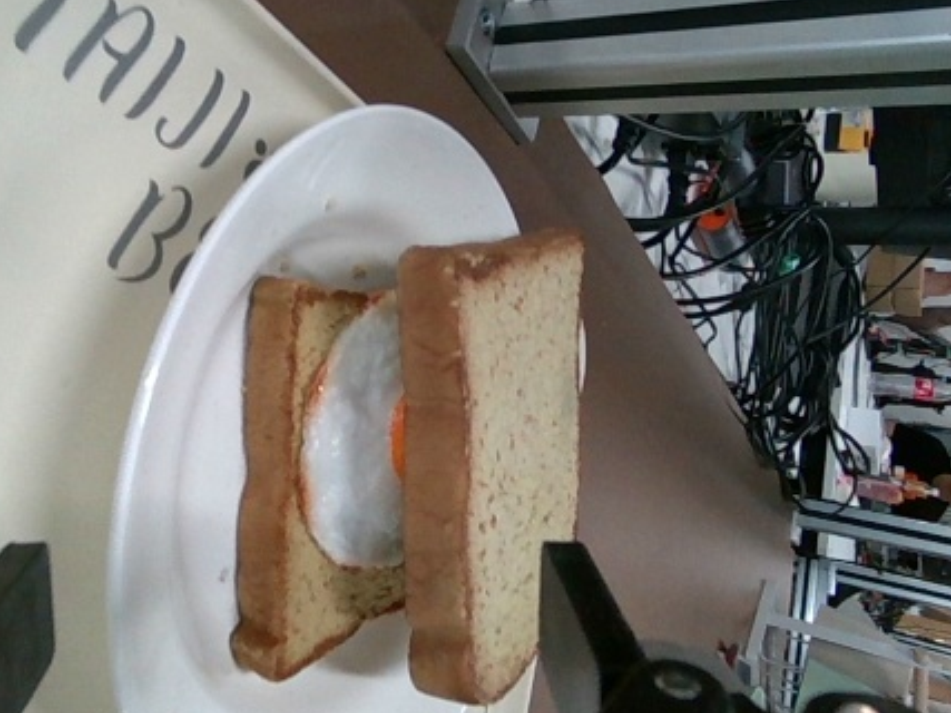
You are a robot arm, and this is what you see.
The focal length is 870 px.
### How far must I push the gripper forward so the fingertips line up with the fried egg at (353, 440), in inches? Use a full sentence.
Along the tool axis, the fried egg at (353, 440) sits beyond the tool tip by 3.7 inches.

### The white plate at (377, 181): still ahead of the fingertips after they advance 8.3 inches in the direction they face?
No.

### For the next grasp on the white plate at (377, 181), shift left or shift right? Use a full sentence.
From the hand's current position, the white plate at (377, 181) is to the right.

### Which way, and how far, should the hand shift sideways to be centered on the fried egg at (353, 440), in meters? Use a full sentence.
Taken left-right from the claw, the fried egg at (353, 440) is located 0.010 meters right.

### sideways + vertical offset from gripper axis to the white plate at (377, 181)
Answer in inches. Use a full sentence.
To center the white plate at (377, 181) on the tool axis, the gripper moves 0.7 inches right and 2.7 inches up.

